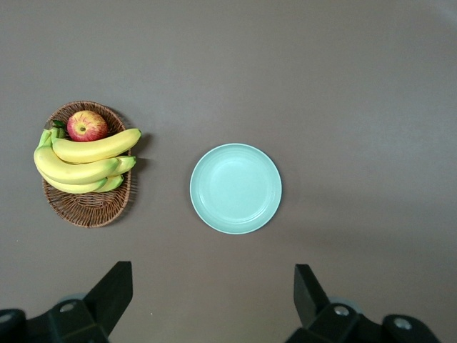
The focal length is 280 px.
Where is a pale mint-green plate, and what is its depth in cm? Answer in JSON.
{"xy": [235, 180], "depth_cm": 61.8}
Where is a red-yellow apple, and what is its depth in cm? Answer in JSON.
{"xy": [86, 126], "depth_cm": 55.5}
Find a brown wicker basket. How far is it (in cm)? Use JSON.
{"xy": [89, 210], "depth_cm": 63.7}
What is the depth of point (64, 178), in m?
0.53
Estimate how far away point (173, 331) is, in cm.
67.1
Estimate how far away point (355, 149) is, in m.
0.60
